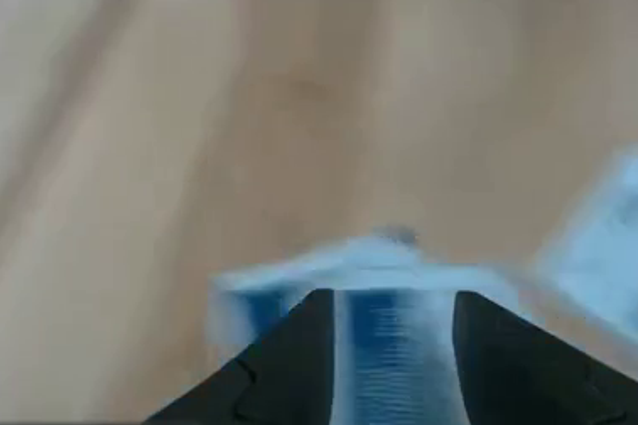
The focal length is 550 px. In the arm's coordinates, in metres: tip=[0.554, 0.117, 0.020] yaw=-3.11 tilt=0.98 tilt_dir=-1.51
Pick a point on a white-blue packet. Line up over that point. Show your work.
White-blue packet: at (383, 355)
Spot straight below the gripper: (393, 354)
Error right in the picture: about -0.002 m
Error up in the picture: about 0.000 m
Picture right, in the arm's axes = (cos(yaw), sin(yaw)) = (cos(-3.11), sin(-3.11)) = (-1.000, -0.032)
Picture up, in the arm's axes = (-sin(yaw), cos(yaw)) = (0.032, -1.000)
Move = error right * picture right + error up * picture up = -0.002 * (-1.000, -0.032) + 0.000 * (0.032, -1.000) = (0.002, 0.000) m
Goal = tip + move = (0.554, 0.117) + (0.002, 0.000) = (0.556, 0.117) m
Length of the move = sqrt(0.002^2 + 0.000^2) = 0.002 m
Lined up to begin with (within 0.02 m)? 0.002 < 0.02, so yes
